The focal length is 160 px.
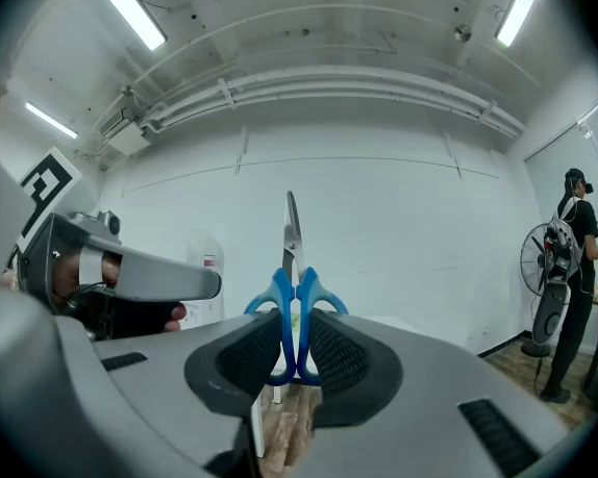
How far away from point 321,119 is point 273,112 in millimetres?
627

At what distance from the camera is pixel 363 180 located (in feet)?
4.434

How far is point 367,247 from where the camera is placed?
1.254m

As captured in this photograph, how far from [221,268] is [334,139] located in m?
1.731

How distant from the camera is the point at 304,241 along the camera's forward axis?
1322mm

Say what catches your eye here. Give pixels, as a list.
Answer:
- scissors [291, 277]

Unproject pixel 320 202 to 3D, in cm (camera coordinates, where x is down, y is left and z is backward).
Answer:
(-32.2, -19.0, -136.2)

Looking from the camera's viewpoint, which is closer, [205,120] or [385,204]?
[385,204]

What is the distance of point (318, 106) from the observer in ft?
5.168

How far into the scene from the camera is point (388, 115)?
1460 millimetres

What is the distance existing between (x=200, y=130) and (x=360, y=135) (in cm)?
215.9

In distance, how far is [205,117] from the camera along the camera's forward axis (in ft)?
5.868

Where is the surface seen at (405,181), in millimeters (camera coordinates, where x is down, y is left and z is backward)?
(-538, -1031, -1300)

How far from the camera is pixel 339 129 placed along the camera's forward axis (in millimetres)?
1484

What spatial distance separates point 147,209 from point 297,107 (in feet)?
8.014

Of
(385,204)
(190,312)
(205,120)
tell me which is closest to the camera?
(190,312)

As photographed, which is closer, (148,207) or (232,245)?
(232,245)

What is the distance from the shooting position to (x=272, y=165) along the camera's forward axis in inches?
58.32
